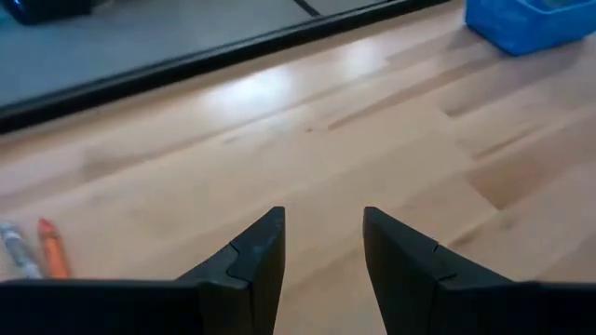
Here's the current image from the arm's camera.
camera to the surface at [101, 192] distance pls
Use cm. -> 24.0 cm.
Guess how far the surface at [252, 115] is from the lens. Use cm. -> 29.2 cm.
In three-dimensional space, how far apart are the surface at [428, 66] and the surface at [252, 115]? Use cm. -> 20.9 cm.
